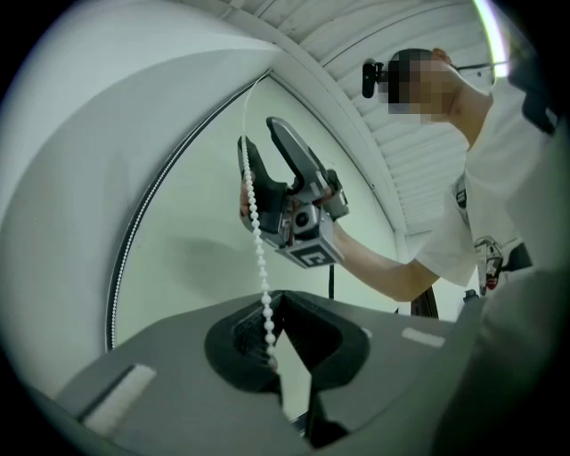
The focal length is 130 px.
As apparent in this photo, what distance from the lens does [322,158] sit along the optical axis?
29.78 inches

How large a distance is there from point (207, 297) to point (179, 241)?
0.115 meters

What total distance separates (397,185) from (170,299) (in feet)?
8.726

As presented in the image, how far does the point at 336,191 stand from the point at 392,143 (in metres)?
1.832

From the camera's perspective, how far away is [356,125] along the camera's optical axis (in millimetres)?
1019

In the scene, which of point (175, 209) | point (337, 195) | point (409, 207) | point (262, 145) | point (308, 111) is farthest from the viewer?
point (409, 207)

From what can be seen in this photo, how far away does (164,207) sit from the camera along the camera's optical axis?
0.665 ft

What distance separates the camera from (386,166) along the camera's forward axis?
150.8 centimetres

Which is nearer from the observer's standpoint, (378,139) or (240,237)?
(240,237)

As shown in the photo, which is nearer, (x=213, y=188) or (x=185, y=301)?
(x=185, y=301)

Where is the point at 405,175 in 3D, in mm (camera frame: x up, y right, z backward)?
(752, 1770, -1515)

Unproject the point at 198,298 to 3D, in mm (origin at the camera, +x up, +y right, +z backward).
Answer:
(-134, -159, -204)

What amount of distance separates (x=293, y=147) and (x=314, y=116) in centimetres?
117.0

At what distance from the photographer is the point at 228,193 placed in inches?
11.98

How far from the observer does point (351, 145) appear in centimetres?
112.8

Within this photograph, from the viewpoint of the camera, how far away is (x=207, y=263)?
234 millimetres

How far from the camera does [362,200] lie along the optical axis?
1.092m

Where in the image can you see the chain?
(259, 258)
